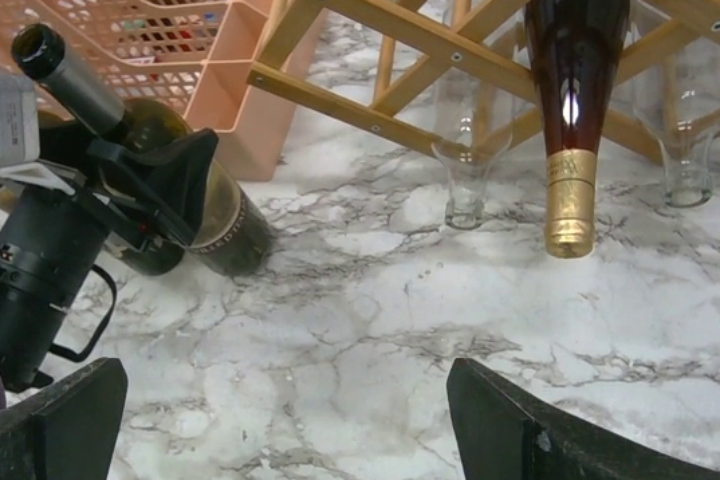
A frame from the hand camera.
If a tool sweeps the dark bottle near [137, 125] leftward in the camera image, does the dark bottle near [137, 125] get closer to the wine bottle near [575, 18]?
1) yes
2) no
2) no
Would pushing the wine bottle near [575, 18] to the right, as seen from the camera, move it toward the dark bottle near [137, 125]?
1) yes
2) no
2) no
